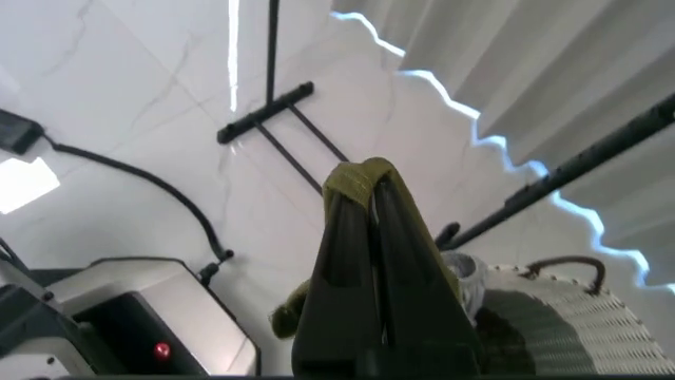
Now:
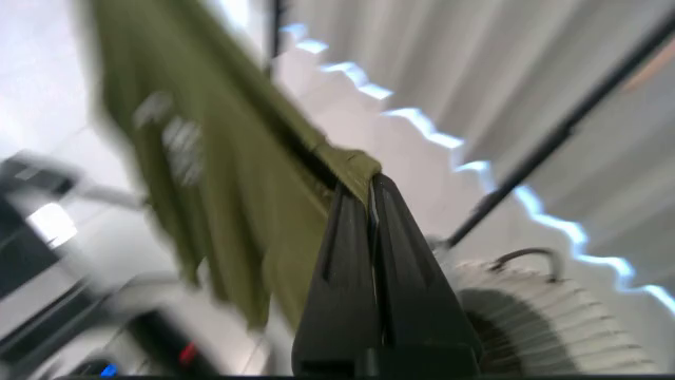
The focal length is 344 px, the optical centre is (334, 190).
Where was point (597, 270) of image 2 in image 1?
[619, 264]
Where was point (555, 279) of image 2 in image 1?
[596, 290]
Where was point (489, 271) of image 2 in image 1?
[522, 276]
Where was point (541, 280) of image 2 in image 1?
[579, 289]
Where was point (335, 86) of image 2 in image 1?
[350, 37]
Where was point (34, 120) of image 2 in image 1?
out of view
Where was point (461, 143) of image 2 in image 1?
[485, 113]
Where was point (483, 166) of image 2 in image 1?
[504, 142]
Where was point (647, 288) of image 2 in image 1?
[669, 286]
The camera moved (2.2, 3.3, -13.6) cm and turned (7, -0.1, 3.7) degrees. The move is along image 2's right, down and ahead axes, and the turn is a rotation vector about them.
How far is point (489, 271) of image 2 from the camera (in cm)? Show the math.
Same point in image 1: (522, 276)
Lens distortion: small
With the camera's turn undone = (522, 276) rotated by (-7, 0.1, -3.7) degrees = (537, 309)
Disparity in x = 537 - 489 = 48 px
Pixels from centre = 537 - 334 = 203 px
Depth = (focal length * move right - pixels from centre * move ahead) / disparity = (344 * 2.2 - 203 * (-13.6)) / 48 = (756.8 - (-2760.8)) / 48 = 3517.6 / 48 = 73.3 cm
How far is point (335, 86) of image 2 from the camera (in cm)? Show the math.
Same point in image 1: (350, 37)
Lens distortion: small
With the camera's turn undone = (350, 37) rotated by (-7, 0.1, -3.7) degrees = (342, 84)
Disparity in x = 342 - 335 = 7 px, too small to triangulate
Depth by eye: about 166.5 cm
